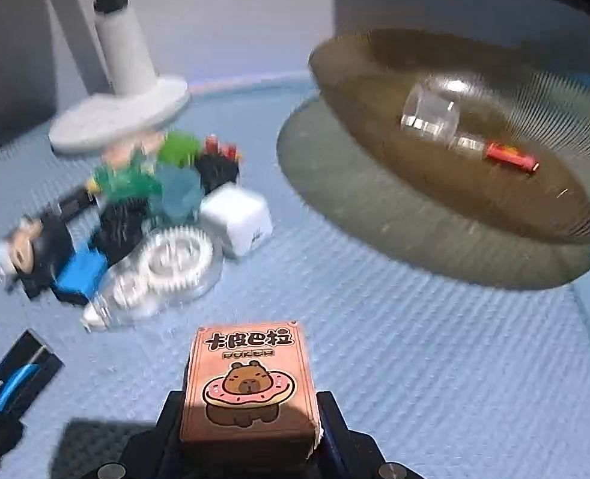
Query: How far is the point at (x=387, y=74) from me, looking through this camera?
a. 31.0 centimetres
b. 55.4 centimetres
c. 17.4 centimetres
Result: a. 31.0 centimetres
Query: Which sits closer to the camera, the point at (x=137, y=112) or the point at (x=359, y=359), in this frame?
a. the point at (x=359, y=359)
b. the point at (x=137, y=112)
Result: a. the point at (x=359, y=359)
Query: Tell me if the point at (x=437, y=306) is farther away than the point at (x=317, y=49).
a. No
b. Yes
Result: a. No
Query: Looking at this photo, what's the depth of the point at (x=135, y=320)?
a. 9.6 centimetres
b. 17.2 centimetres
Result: b. 17.2 centimetres
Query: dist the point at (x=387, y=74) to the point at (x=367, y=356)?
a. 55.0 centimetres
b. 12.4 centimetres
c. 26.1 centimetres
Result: c. 26.1 centimetres
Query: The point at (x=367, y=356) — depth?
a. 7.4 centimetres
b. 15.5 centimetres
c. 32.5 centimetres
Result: b. 15.5 centimetres
